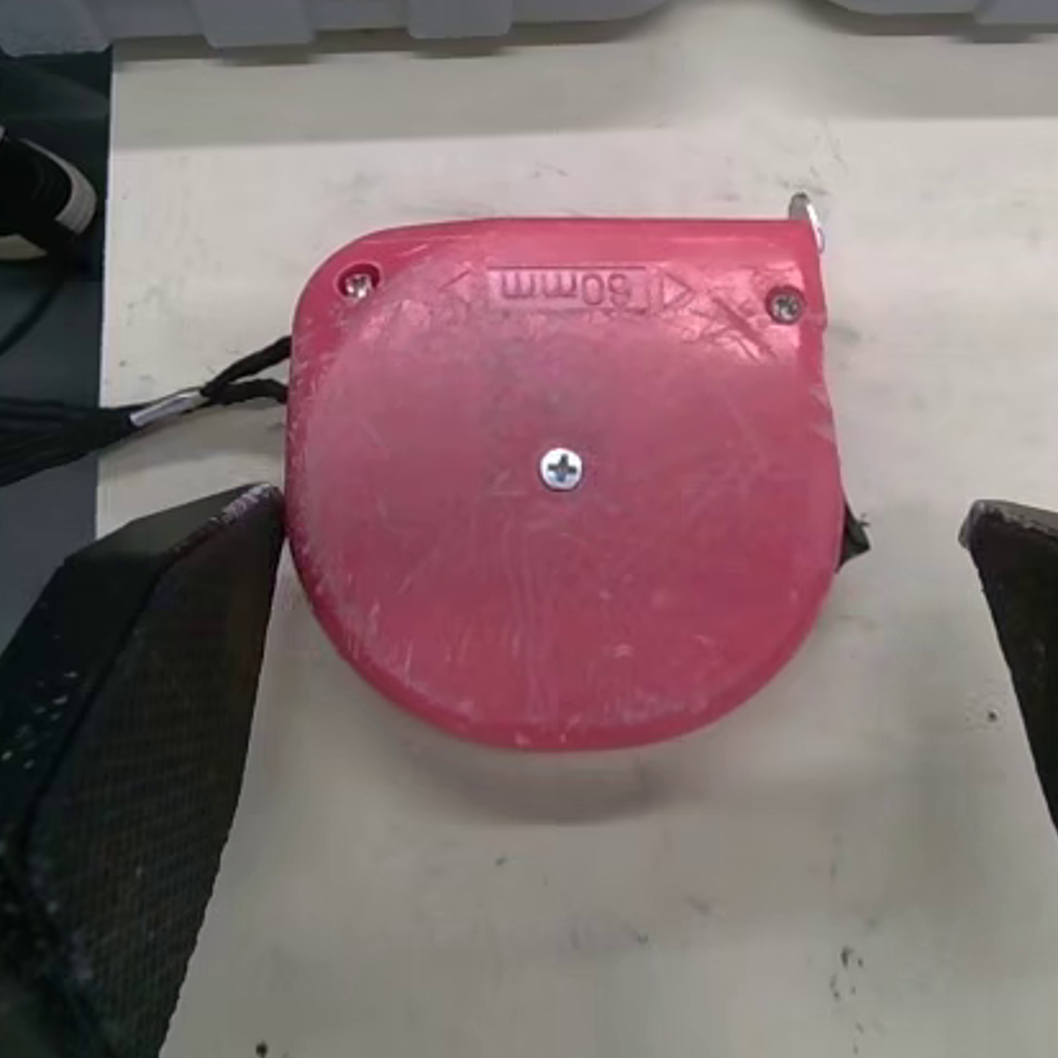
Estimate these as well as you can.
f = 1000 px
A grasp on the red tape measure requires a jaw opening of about 2.1 inches.
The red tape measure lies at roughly 3.6 inches from the camera.
